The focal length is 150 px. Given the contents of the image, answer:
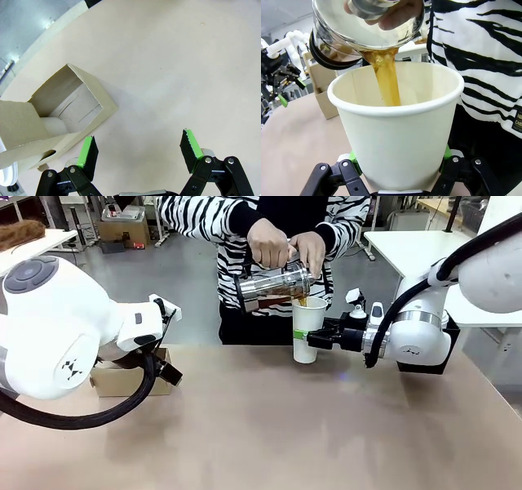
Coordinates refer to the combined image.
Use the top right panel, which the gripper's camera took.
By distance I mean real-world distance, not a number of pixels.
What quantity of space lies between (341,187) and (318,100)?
29.1 cm

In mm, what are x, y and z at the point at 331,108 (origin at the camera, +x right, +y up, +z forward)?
(-194, -24, 449)

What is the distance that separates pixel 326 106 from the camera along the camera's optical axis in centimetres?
44.2

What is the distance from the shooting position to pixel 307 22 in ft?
15.364

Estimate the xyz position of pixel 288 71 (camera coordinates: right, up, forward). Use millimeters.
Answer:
(-320, 91, 372)

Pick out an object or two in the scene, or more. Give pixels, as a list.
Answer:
- drink (385,78)

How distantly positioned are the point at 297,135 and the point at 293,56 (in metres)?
1.806

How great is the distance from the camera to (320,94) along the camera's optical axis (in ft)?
1.371

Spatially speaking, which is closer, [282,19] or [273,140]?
[273,140]

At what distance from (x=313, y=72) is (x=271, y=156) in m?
0.313

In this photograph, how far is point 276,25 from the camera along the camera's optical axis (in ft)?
12.670

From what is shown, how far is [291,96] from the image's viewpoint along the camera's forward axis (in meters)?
1.875

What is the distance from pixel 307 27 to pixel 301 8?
4.160 feet

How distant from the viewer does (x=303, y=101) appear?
667 mm

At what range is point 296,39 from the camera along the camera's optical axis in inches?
70.86

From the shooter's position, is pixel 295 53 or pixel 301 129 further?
pixel 295 53

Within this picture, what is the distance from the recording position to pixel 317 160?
0.967 feet

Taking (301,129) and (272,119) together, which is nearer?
(301,129)
